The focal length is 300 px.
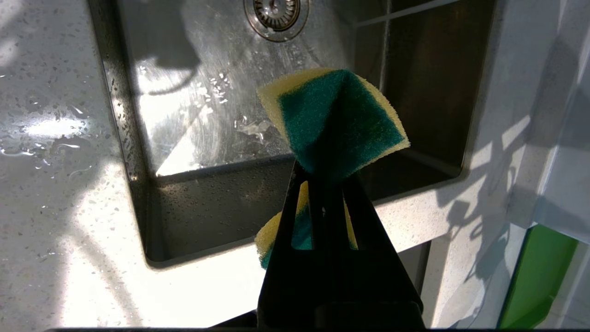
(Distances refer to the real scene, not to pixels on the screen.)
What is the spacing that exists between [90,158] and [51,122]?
3.7cm

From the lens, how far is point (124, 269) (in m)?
0.288

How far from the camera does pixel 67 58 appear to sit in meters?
0.221

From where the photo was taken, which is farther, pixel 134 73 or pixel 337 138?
pixel 134 73

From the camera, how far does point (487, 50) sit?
0.433m

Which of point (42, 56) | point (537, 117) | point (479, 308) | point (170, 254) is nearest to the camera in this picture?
point (42, 56)

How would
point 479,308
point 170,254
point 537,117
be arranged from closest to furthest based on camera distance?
point 170,254, point 537,117, point 479,308

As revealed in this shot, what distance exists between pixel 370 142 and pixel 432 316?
66.6cm

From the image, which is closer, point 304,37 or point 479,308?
point 304,37

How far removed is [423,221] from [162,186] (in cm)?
42.0

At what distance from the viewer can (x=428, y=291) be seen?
615 mm

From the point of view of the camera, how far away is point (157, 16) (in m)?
0.418

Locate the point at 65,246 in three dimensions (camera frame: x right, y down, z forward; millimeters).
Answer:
(-201, 66, 258)

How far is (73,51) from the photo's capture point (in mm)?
221

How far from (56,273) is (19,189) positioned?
0.268ft

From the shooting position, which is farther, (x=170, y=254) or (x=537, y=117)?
(x=537, y=117)

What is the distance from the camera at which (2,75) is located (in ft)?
0.683

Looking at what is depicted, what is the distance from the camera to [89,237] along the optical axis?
26.5cm

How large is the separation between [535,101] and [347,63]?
1.104 feet

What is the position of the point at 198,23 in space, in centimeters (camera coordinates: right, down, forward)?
(-14.7, -22.1, 44.8)

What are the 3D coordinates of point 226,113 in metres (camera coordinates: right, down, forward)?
(-0.118, -0.097, 0.509)

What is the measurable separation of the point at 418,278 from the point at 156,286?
21.11 inches

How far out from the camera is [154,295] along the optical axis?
31.0 cm
